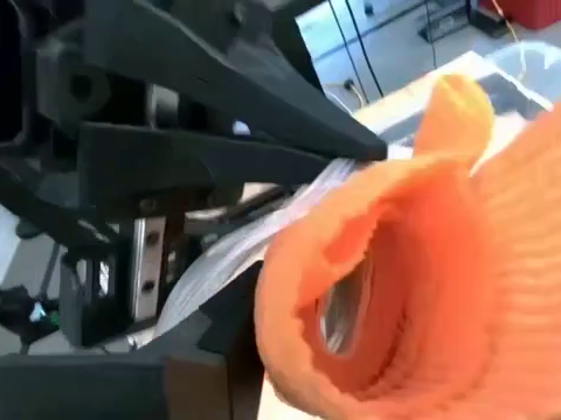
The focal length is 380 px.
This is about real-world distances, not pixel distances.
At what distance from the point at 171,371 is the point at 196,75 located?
0.071 m

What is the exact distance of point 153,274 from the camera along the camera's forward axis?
0.142 meters

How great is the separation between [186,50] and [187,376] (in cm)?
7.4

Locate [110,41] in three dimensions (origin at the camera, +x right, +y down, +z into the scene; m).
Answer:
(-0.042, -0.042, 0.094)

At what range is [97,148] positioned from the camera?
0.101 meters

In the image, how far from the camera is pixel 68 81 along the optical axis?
99 mm

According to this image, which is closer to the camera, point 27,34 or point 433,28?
point 27,34

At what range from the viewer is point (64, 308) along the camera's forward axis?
0.131 meters

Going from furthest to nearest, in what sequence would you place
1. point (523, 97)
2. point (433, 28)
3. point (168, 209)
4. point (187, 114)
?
1. point (433, 28)
2. point (523, 97)
3. point (168, 209)
4. point (187, 114)

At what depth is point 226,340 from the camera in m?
0.063

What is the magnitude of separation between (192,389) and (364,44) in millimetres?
2917

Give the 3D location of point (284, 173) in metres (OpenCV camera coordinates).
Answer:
(0.001, -0.008, 0.082)

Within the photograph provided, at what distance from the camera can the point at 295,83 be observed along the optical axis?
0.091m

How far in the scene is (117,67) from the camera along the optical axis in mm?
96

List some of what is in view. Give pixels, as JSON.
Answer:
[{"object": "open core", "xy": [378, 291]}]

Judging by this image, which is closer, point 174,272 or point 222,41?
point 222,41

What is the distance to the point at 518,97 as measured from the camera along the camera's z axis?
0.597 meters
